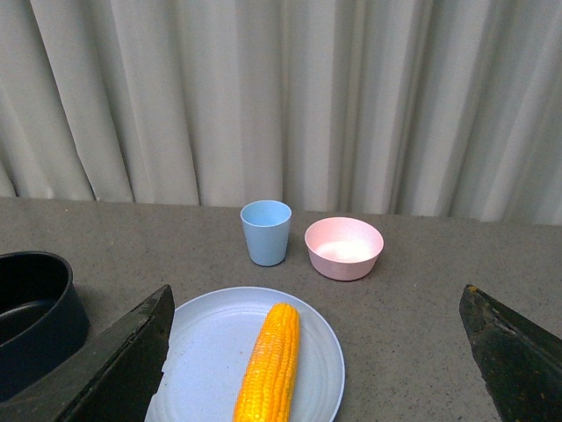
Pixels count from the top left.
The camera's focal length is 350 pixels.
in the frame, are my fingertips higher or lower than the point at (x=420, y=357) higher
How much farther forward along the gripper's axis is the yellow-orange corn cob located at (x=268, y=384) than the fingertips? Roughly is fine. about 0.12 meters
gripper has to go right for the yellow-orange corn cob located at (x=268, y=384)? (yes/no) no
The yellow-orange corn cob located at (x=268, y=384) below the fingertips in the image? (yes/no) yes
